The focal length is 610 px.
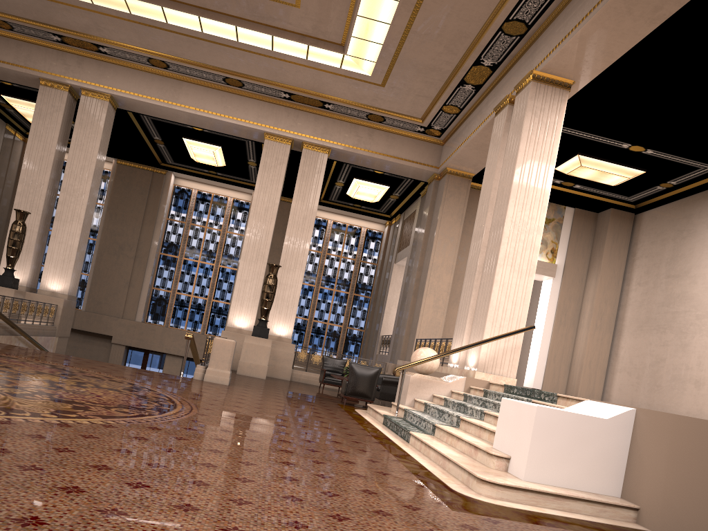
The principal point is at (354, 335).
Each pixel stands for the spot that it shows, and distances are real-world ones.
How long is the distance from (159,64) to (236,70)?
2.08m

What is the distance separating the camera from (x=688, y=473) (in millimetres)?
4658

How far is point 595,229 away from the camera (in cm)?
1749

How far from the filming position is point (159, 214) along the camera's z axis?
2244 centimetres

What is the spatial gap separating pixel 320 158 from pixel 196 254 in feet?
28.2

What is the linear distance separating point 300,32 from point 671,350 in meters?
11.0

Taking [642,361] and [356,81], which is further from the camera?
[642,361]

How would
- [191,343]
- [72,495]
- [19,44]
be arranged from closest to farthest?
[72,495]
[191,343]
[19,44]

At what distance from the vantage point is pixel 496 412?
781cm

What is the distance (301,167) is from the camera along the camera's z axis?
53.7 feet

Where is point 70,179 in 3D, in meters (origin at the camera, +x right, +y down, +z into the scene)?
(-7.24, -3.99, 15.58)

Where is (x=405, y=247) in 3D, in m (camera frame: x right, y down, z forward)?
(1.73, -2.96, 20.42)

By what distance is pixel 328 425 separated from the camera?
7.81m

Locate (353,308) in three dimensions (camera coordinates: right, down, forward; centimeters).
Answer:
(-1, -108, 2398)

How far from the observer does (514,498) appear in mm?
5007

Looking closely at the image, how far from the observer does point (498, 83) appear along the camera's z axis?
12.7 metres

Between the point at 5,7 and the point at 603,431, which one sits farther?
the point at 5,7

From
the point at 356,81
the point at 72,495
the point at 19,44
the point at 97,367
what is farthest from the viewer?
the point at 19,44

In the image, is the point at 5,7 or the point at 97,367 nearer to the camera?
the point at 97,367

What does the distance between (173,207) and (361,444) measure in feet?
61.6

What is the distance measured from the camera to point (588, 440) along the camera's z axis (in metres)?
5.39

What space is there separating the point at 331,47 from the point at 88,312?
1352 centimetres

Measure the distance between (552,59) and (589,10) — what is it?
45.7 inches
